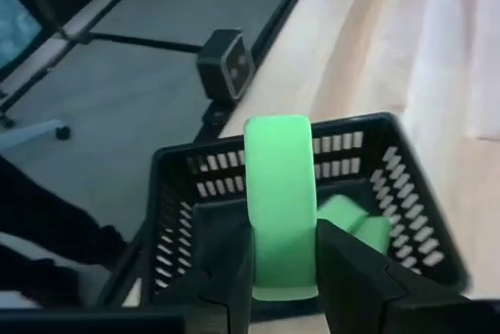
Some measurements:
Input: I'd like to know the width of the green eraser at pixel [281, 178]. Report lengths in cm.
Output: My estimate is 2.0 cm.
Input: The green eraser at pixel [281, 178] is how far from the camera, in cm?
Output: The camera is 9.8 cm from the green eraser at pixel [281, 178].
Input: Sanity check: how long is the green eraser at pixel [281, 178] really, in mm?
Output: It measures roughly 55 mm.
